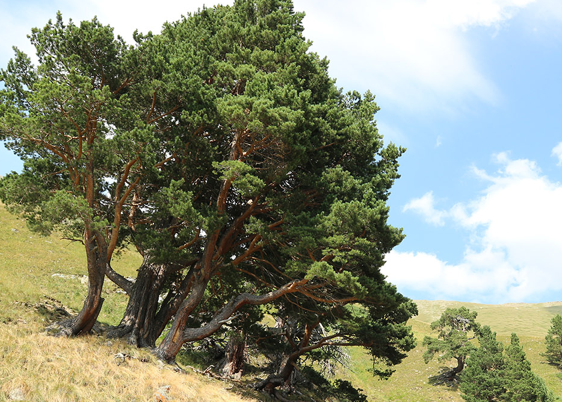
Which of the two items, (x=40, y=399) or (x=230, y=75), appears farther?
(x=230, y=75)

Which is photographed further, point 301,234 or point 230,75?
point 230,75

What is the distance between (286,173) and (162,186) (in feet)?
16.1

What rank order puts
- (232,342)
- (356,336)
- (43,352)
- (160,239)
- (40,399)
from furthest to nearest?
(232,342) → (356,336) → (160,239) → (43,352) → (40,399)

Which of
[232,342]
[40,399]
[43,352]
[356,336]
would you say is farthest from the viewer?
[232,342]

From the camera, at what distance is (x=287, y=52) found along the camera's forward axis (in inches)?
630

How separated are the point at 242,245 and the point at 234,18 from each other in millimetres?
10227

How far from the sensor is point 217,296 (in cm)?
2005

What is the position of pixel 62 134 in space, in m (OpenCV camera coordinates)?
(-7.18, -2.15, 13.80)

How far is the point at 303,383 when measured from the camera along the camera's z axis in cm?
2266

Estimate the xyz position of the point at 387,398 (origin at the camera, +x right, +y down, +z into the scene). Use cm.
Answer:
(1151, 2114, 3949)

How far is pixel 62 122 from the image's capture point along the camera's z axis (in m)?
13.6

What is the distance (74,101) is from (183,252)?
649cm

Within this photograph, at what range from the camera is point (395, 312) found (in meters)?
16.9

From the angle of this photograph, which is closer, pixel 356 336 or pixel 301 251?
pixel 301 251

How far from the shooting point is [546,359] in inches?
2202

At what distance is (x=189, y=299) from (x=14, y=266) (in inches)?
836

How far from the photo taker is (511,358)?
122 feet

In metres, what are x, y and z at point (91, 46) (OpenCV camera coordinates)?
(-6.24, -5.11, 13.99)

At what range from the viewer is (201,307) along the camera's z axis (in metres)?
20.1

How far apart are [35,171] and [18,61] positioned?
3869 millimetres

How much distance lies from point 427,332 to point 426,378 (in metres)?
23.2

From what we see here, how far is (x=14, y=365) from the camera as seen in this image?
1104 centimetres
